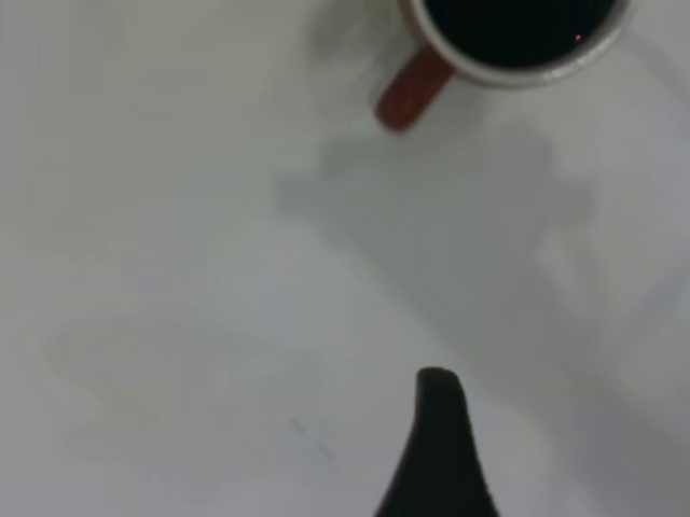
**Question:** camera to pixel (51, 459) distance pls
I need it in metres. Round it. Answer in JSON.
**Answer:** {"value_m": 0.50}

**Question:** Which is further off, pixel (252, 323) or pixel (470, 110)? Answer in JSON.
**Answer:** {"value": "pixel (252, 323)"}

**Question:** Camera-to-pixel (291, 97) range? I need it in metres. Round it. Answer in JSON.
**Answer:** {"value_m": 0.39}

